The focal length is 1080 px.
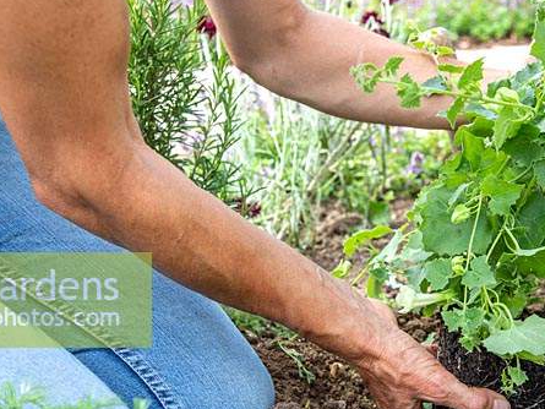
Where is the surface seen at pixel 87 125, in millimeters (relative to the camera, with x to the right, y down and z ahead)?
(-224, -96, 1341)

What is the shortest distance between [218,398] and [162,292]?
0.24 meters

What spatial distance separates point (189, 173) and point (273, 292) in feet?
2.91

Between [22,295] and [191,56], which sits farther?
[191,56]

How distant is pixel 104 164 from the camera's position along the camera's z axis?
4.51ft

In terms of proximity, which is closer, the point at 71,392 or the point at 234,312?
the point at 71,392

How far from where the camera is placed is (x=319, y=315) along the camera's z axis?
5.17 feet

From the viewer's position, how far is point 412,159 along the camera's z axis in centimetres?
320

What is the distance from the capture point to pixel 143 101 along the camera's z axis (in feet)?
7.46

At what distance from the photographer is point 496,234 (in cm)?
155

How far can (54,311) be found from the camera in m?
1.87

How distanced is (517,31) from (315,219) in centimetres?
330

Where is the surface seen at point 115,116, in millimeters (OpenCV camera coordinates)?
(-194, -108, 1366)

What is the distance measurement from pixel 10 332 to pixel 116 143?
45cm

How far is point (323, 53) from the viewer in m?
1.94

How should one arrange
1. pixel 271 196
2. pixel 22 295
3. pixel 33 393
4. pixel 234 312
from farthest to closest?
pixel 271 196 > pixel 234 312 > pixel 22 295 > pixel 33 393

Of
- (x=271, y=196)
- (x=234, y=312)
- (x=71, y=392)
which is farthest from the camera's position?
(x=271, y=196)

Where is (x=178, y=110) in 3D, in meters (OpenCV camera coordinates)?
(-0.20, -0.20, 2.31)

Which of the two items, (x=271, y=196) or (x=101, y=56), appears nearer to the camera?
(x=101, y=56)

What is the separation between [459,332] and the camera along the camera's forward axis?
172 centimetres

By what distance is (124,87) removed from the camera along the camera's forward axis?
4.52ft

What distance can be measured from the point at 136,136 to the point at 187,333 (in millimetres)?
557

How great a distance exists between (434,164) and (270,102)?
0.51m
